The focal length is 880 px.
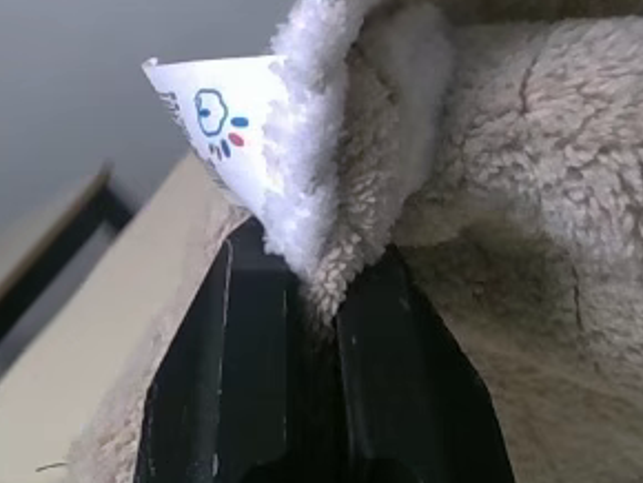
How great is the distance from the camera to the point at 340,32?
101 millimetres

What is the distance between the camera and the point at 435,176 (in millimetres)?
116

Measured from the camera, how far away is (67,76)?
1.446m

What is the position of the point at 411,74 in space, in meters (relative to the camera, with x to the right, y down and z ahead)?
(0.011, -0.021, 0.111)

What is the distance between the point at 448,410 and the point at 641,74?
0.052m

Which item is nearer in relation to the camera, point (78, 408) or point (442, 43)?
point (442, 43)

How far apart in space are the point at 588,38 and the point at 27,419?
62.5 cm

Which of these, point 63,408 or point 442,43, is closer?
point 442,43

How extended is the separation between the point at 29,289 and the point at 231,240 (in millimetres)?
1137

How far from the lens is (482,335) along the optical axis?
0.126 metres

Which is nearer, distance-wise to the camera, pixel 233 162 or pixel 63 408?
pixel 233 162

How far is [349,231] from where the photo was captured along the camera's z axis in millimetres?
105

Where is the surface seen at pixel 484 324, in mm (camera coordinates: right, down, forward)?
(22, 11, 126)

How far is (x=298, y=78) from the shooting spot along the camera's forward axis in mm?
102

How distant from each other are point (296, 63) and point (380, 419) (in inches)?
1.66

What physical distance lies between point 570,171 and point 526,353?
0.027 m

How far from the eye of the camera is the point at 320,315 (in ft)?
0.332

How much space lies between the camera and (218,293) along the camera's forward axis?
10.3cm

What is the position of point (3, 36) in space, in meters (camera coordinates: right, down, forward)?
(-0.551, -0.356, 1.438)

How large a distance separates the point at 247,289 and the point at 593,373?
50 mm

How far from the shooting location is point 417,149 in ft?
0.366
